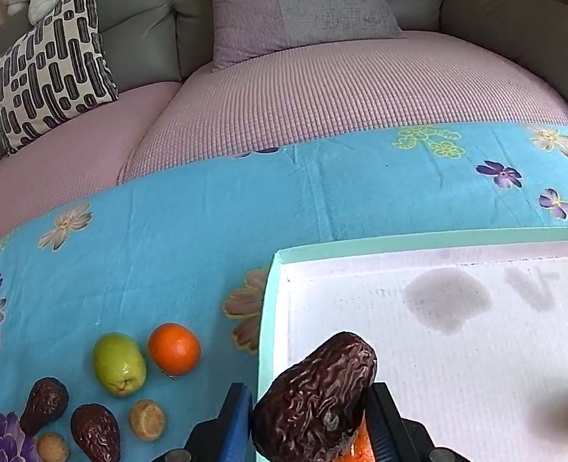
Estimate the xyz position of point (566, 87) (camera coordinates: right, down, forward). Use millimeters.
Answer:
(474, -288, 423)

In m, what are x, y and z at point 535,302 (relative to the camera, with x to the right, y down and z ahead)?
(0.176, 0.041, 0.195)

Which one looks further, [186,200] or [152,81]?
[152,81]

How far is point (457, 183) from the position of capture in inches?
11.68

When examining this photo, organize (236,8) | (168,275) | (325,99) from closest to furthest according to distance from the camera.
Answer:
(168,275) → (325,99) → (236,8)

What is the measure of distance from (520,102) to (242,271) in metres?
0.481

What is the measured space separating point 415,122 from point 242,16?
0.481 meters

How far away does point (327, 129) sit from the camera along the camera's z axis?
0.438 m

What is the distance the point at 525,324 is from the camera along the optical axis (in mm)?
185

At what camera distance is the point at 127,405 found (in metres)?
0.204

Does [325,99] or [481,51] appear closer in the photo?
[325,99]

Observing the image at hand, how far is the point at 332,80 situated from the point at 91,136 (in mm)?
485

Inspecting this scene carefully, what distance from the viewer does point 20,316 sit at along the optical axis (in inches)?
11.59

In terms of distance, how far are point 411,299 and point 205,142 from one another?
36.0 centimetres

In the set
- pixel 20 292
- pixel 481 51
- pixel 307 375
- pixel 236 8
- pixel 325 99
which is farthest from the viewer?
pixel 236 8

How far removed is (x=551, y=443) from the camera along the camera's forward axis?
0.127 metres

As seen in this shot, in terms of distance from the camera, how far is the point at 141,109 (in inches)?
28.36

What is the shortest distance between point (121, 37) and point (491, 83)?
91.1cm

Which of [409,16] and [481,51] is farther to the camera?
[409,16]

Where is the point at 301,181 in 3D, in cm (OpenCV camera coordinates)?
(1.7, -4.8, 33.6)

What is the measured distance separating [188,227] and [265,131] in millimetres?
193

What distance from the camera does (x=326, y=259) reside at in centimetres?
23.5

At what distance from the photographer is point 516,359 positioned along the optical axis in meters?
0.171
